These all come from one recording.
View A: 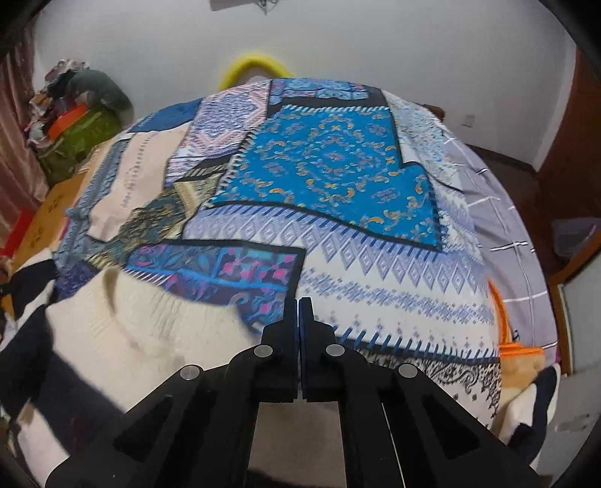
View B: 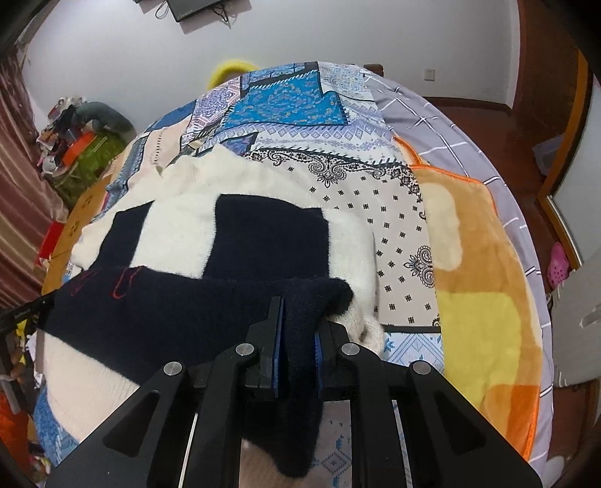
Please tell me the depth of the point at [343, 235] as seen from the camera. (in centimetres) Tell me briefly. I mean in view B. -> Around 18.6 cm.
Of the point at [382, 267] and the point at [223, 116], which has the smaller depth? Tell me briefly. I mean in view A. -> Looks like the point at [382, 267].
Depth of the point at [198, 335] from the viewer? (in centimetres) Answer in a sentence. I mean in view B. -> Its depth is about 12.1 cm.
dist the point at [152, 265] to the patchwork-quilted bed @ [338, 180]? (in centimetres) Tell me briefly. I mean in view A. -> Around 22.2 cm, point to point.
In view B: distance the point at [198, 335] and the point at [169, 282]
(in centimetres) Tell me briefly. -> About 4.6 cm.
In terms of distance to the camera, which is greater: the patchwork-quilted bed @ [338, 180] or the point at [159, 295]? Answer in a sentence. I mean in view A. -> The patchwork-quilted bed @ [338, 180] is further.
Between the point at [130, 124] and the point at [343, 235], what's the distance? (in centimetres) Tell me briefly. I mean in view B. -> About 184.5 cm.
